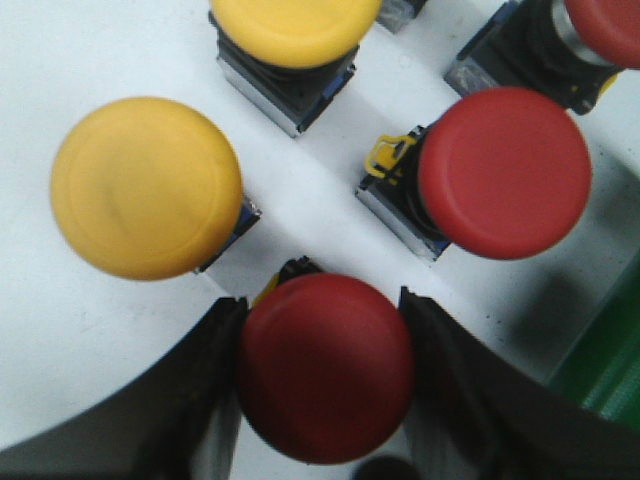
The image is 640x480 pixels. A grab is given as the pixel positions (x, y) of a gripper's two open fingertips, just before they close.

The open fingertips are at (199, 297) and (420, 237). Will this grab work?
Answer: No

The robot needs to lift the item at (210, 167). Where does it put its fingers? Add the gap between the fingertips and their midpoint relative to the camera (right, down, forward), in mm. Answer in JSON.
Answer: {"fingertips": [[125, 308], [219, 92]], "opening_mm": 62, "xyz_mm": [-39, -5, 129]}

